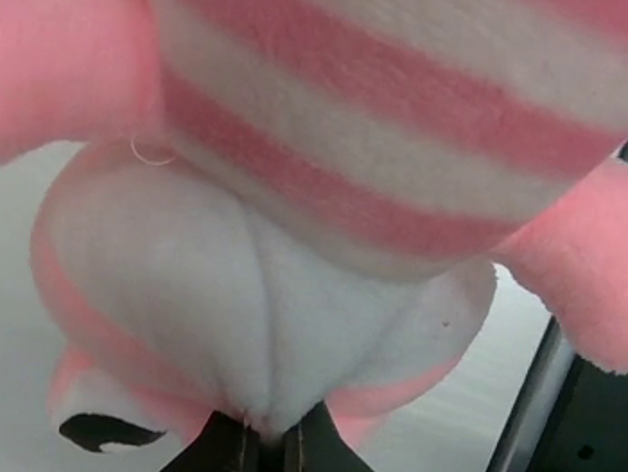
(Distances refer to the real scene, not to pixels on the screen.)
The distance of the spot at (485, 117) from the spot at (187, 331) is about 0.055 m.
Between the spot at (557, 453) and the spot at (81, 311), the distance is 0.233 m.
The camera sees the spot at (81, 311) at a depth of 0.118 m.
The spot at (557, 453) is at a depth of 0.287 m.
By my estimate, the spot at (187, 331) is 0.111 m from the camera.
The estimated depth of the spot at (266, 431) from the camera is 0.108 m.
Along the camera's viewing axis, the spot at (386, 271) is 0.109 m out.
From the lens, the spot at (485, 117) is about 0.091 m away.
